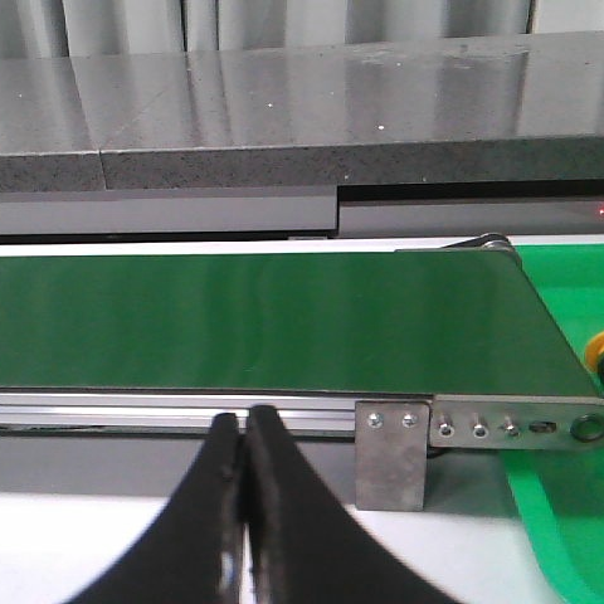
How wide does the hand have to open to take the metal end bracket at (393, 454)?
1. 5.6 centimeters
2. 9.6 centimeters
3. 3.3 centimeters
3
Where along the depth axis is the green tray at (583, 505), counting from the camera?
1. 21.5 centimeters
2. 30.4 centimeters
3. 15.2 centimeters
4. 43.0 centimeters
2
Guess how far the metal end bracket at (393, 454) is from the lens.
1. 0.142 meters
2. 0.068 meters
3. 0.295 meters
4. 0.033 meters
3
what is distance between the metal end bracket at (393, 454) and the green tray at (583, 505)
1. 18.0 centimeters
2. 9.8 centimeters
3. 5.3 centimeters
2
